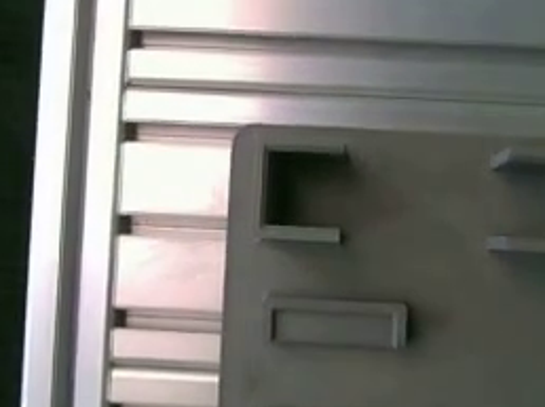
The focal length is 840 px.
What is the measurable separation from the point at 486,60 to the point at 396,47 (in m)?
0.04

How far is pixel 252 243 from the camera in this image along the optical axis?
349mm

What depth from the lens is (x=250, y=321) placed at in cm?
34.7

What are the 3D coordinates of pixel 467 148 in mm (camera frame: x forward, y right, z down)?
(344, 81, -23)

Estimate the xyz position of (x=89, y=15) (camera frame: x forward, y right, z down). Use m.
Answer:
(0.368, -0.079, -0.082)

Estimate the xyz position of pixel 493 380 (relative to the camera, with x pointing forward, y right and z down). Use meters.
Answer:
(0.340, 0.091, 0.073)

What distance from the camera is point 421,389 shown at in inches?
13.45

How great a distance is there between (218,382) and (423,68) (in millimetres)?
158

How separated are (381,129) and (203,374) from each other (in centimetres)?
12.7

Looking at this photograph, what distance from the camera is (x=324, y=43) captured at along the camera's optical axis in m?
0.36

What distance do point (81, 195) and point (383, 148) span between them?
5.17 inches

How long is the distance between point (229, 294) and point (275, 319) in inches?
0.91

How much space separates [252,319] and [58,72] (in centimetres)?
13.4

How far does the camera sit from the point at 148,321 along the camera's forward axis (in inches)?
14.24

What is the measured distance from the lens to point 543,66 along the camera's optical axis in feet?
1.14

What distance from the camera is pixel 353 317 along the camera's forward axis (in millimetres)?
336

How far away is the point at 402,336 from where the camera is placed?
331 mm

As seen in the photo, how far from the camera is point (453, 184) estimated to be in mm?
343
